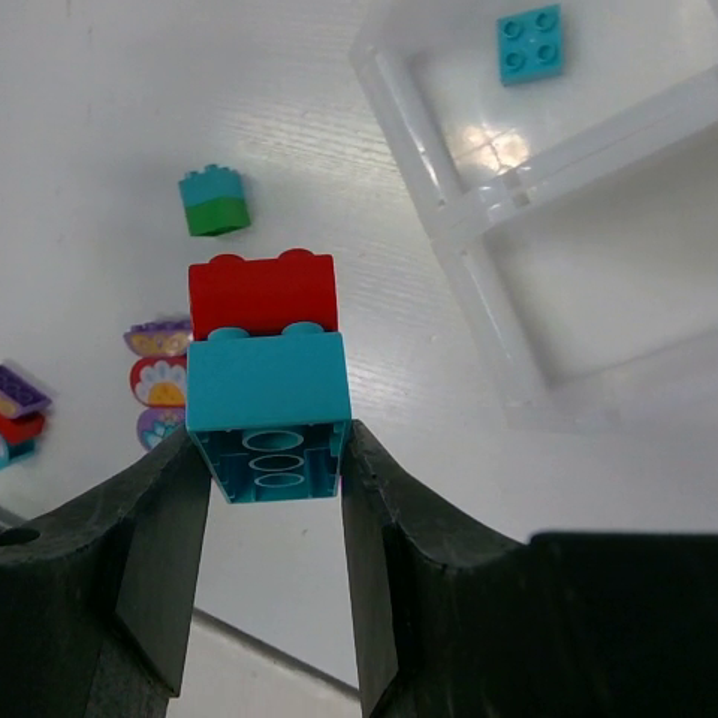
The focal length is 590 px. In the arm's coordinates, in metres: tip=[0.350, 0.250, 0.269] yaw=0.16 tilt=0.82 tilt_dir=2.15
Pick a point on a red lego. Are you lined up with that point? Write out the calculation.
Red lego: at (253, 295)
Where the gripper would land if lowered straight down: (276, 429)
Error right in the image ≈ 0.004 m
Error up in the image ≈ 0.035 m
Image right, in the arm's axes = (cos(yaw), sin(yaw)) = (cos(0.16), sin(0.16)) = (0.987, 0.159)
Image up, in the arm's axes = (-sin(yaw), cos(yaw)) = (-0.159, 0.987)
Move = error right × image right + error up × image up = 0.004 × (0.987, 0.159) + 0.035 × (-0.159, 0.987) = (-0.002, 0.035) m
New position = tip + move = (0.350, 0.250) + (-0.002, 0.035) = (0.348, 0.285) m
Length of the move = √((-0.002)² + 0.035²) = 0.035 m
Lined up (within 0.02 m)? 0.035 ≥ 0.02, so no
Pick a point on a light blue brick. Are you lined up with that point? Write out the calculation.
Light blue brick: at (530, 36)
Where the gripper would land if lowered straight down: (276, 429)
Error right in the image ≈ 0.042 m
Error up in the image ≈ 0.163 m
Image right, in the arm's axes = (cos(yaw), sin(yaw)) = (cos(0.16), sin(0.16)) = (0.987, 0.159)
Image up, in the arm's axes = (-sin(yaw), cos(yaw)) = (-0.159, 0.987)
Move = error right × image right + error up × image up = 0.042 × (0.987, 0.159) + 0.163 × (-0.159, 0.987) = (0.016, 0.168) m
New position = tip + move = (0.350, 0.250) + (0.016, 0.168) = (0.366, 0.418) m
Length of the move = √(0.016² + 0.168²) = 0.169 m
Lined up (within 0.02 m)? 0.169 ≥ 0.02, so no
